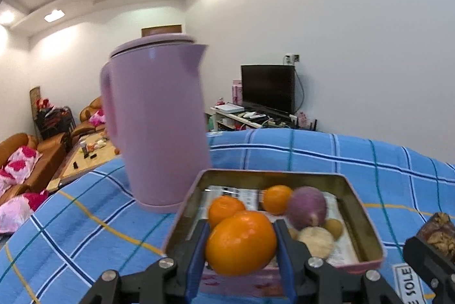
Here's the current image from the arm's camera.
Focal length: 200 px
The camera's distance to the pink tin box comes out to 17.9 cm.
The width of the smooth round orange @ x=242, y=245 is 3.9 cm.
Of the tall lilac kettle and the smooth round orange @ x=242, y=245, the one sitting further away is the tall lilac kettle.
